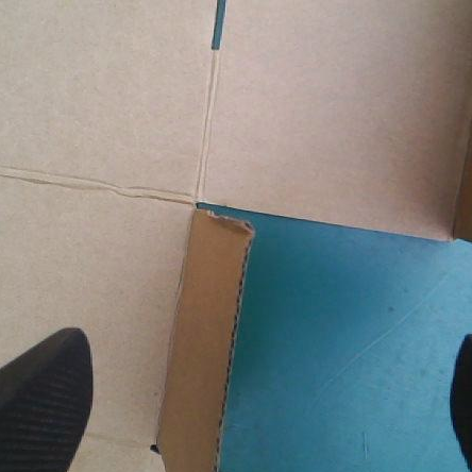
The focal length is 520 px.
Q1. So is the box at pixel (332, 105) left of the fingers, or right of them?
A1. right

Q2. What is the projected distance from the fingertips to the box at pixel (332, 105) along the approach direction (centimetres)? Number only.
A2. 11.3

